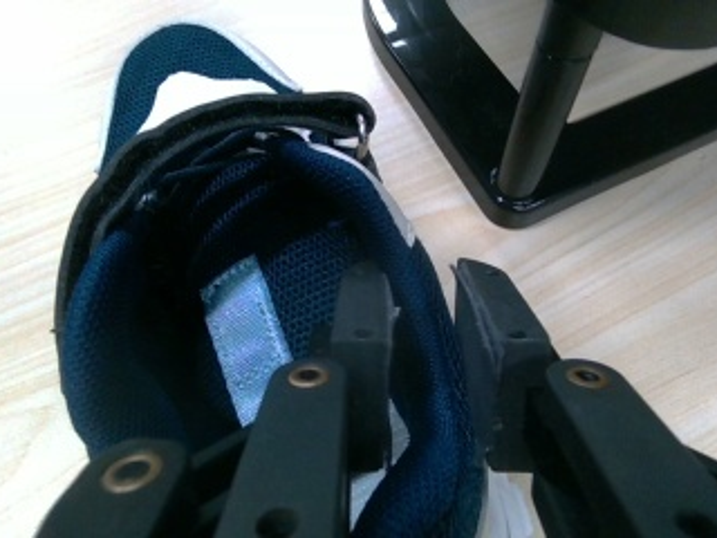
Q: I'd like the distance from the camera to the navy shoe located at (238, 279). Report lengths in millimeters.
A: about 157 millimeters
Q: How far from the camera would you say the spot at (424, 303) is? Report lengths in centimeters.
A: about 10.3 centimeters
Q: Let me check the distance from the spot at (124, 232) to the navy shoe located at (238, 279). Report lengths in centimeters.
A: about 4.8 centimeters
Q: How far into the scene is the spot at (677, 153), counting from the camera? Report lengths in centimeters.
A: about 19.3 centimeters
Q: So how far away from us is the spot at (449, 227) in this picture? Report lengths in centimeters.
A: about 19.1 centimeters
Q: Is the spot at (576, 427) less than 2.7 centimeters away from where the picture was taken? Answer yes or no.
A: no
